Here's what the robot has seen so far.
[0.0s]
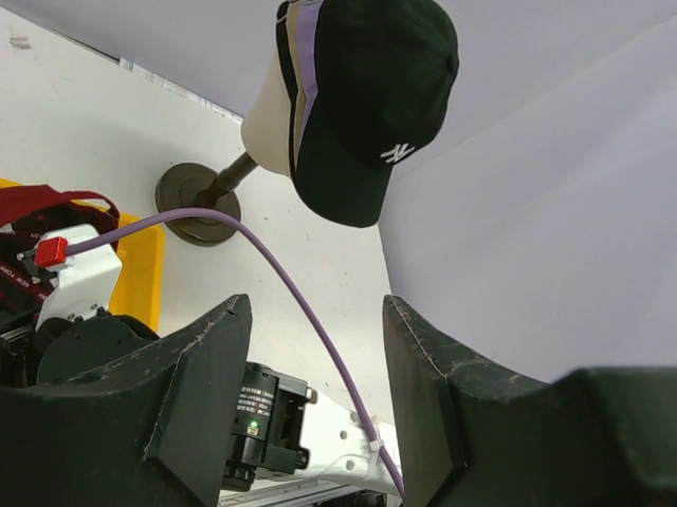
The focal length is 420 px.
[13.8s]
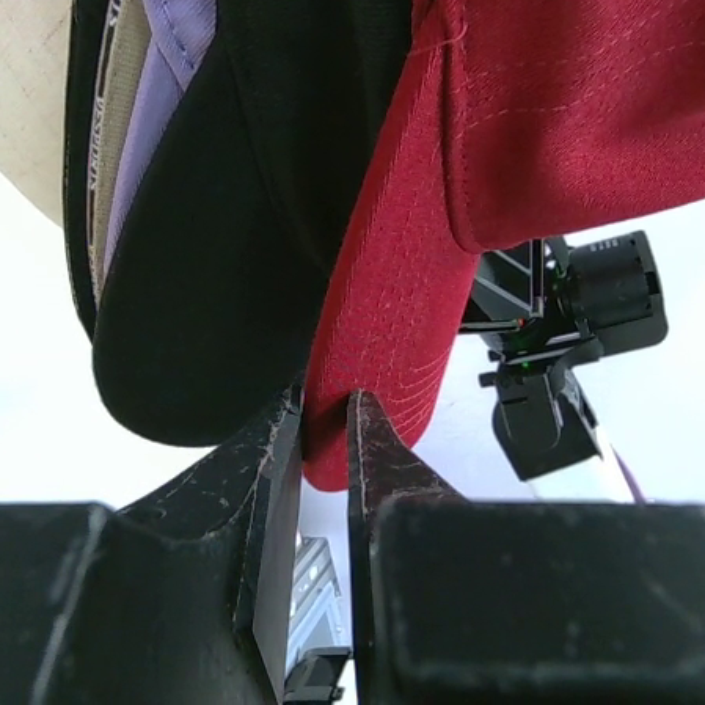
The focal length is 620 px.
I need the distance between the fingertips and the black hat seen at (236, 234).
45 mm.

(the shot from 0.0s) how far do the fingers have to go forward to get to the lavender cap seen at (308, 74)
335 mm.

